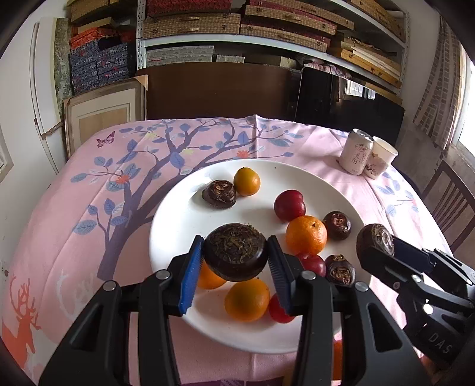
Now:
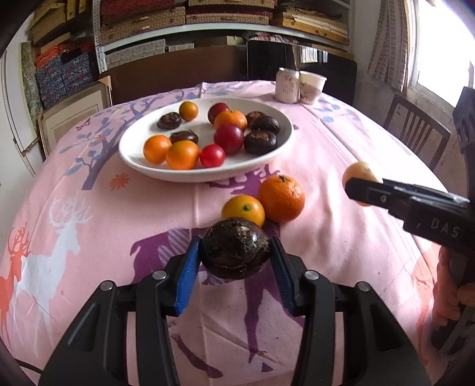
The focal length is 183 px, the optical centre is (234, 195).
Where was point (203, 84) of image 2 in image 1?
[256, 118]
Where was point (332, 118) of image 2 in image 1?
[394, 209]
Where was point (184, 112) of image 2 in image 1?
[241, 184]
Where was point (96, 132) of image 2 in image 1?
[118, 163]
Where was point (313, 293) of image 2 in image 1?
on the gripper
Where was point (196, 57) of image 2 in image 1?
[245, 74]
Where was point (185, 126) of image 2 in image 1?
[240, 207]
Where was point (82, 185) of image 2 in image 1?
[98, 269]
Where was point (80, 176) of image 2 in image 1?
[93, 245]
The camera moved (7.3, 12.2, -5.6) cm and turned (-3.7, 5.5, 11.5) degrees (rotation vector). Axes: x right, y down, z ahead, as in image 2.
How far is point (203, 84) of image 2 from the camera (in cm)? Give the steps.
In image 1: (256, 118)
Lens distortion: too large to triangulate
Depth by eye ≈ 52.4 cm
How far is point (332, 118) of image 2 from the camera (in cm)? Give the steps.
In image 1: (394, 209)
Lens distortion: too large to triangulate
Depth by eye ≈ 35.1 cm
